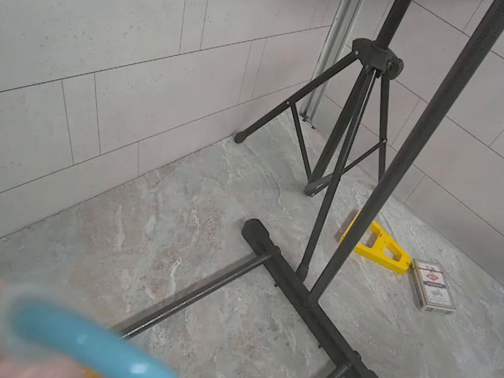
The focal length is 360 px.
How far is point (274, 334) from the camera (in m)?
0.498
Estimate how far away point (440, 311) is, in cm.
62.8
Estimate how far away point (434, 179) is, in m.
0.796
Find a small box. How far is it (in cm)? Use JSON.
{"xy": [429, 277], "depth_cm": 65.7}
